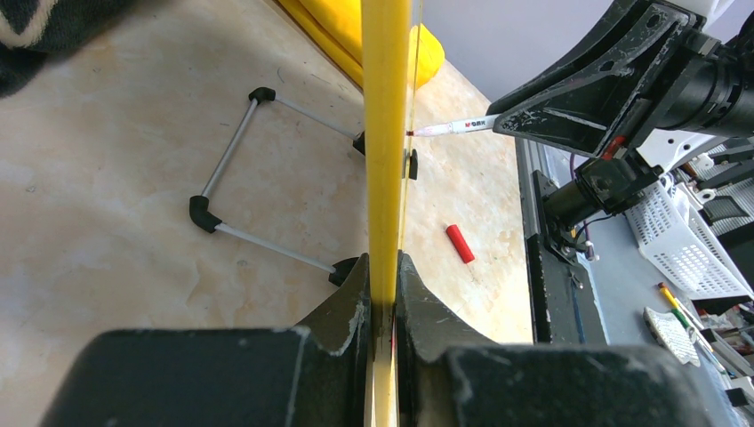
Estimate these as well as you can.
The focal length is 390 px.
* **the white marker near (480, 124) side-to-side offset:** right by 7.1 centimeters
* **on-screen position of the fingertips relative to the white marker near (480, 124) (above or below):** below
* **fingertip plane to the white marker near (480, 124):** 15.0 centimeters
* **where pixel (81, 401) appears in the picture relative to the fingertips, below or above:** below
